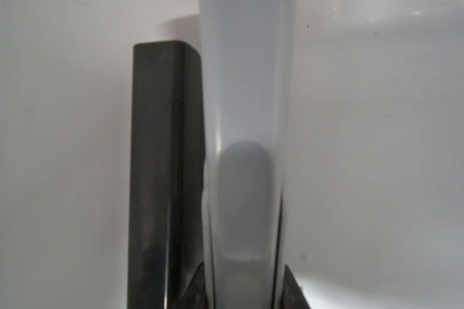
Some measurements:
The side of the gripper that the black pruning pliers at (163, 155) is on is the left.
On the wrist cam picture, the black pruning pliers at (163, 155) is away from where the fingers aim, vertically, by 46mm up.
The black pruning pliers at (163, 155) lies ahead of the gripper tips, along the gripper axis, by 16mm.
